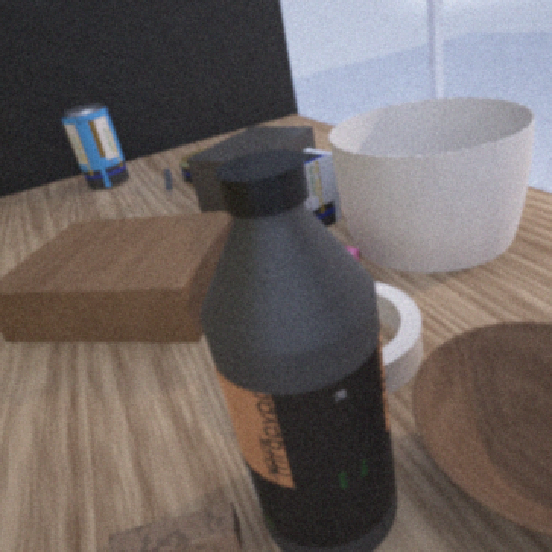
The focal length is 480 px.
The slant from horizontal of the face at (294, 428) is 90 deg.
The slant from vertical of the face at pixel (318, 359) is 0 deg.
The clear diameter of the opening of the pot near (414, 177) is 17 cm.
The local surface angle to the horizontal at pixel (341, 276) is 59 deg.
